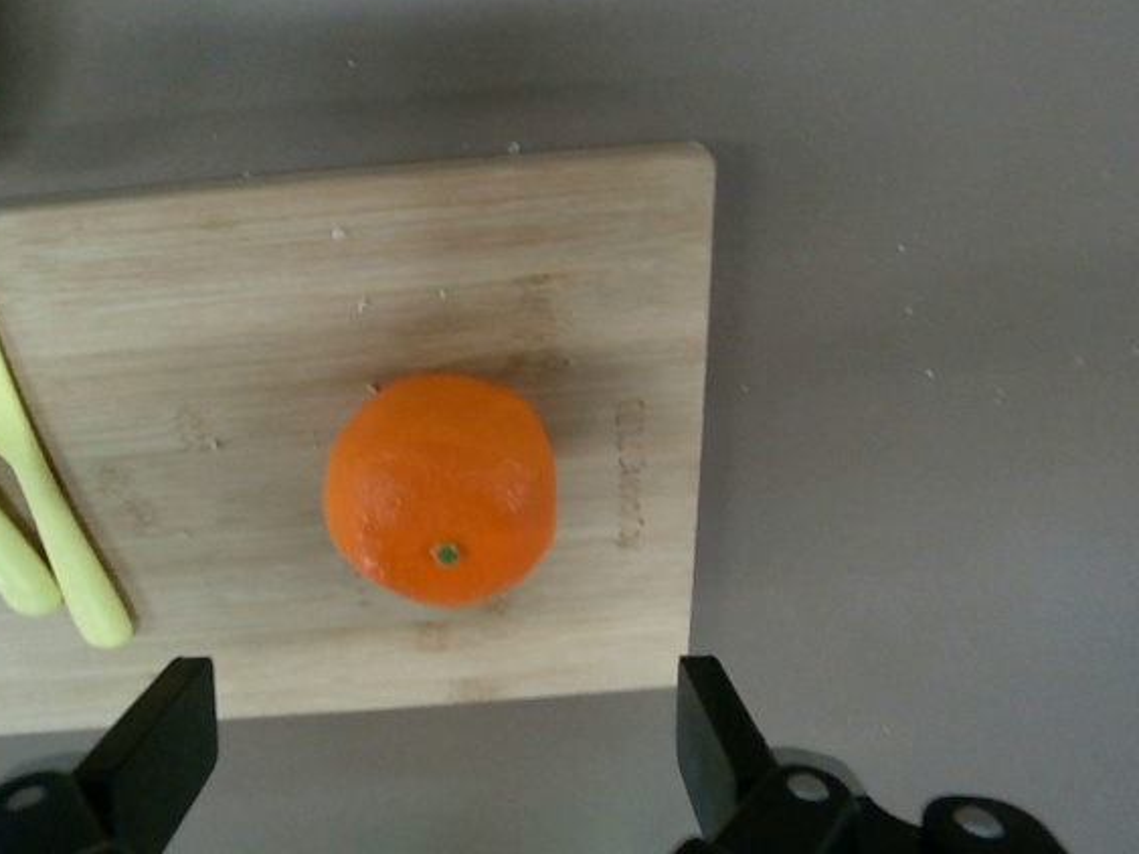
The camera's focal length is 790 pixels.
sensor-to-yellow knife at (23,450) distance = 27.2 cm
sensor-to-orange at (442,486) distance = 22.3 cm
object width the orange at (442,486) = 7.1 cm
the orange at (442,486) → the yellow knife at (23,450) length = 15.8 cm
